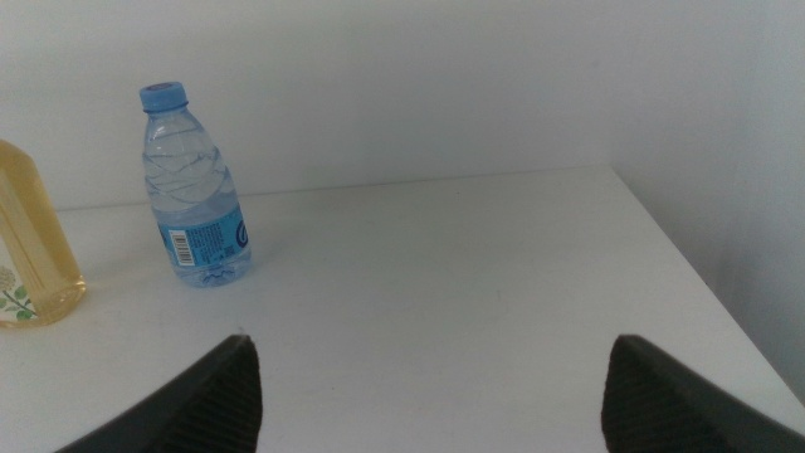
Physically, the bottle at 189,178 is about 16.5cm in length.
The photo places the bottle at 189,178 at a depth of 44.0cm.
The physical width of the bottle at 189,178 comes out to 6.4cm.
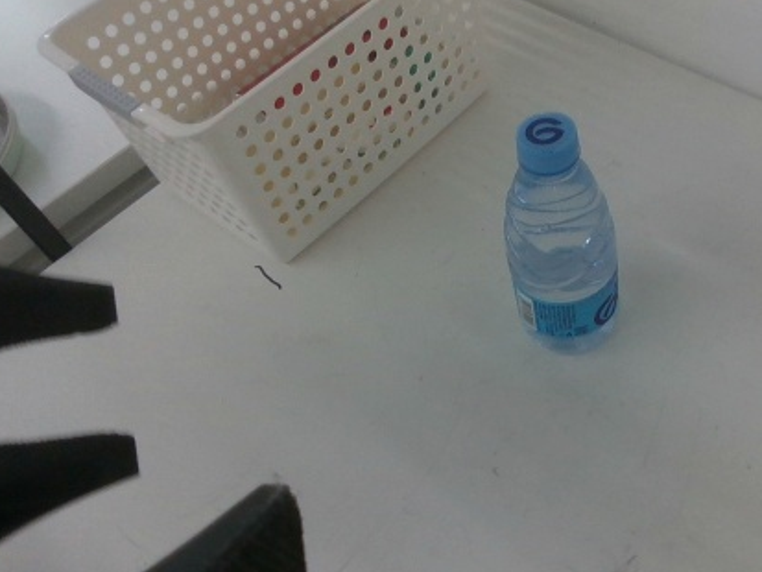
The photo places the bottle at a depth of 44.2cm.
